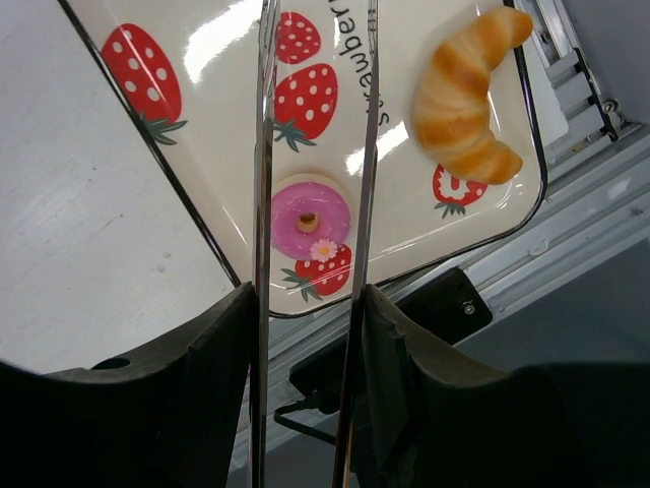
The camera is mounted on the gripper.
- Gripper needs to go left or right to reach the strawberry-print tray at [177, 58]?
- Left
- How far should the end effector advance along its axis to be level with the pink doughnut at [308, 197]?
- Approximately 0.129 m
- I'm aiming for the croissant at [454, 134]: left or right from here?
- Right
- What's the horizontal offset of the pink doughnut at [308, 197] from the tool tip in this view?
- Left: 0.007 m
